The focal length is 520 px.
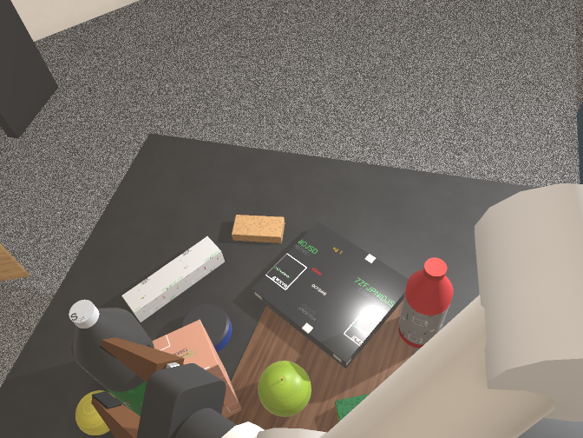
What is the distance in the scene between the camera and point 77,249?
214.7cm

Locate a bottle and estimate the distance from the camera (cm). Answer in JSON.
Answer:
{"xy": [425, 303], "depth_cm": 74.7}

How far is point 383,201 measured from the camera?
1.049m

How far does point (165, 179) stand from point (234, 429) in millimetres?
837

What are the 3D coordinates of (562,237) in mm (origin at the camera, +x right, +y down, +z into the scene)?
(127, 9, 251)

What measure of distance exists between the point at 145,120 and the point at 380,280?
6.544 ft

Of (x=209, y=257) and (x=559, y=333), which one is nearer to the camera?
(x=559, y=333)

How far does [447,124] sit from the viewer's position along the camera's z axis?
2.396 meters

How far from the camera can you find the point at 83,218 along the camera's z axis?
7.366ft

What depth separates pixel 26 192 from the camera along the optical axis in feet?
7.764

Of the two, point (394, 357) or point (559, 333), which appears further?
point (394, 357)

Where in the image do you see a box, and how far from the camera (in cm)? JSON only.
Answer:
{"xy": [332, 292], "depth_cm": 90.6}

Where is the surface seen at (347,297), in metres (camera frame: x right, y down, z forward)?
(0.095, 0.135, 0.898)

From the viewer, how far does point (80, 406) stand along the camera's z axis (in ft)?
2.577

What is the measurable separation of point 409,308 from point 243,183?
476 millimetres

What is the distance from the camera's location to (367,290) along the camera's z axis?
903mm

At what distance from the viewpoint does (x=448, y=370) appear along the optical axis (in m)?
0.270

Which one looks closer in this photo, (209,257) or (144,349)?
(144,349)

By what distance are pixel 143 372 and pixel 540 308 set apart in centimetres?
31.1
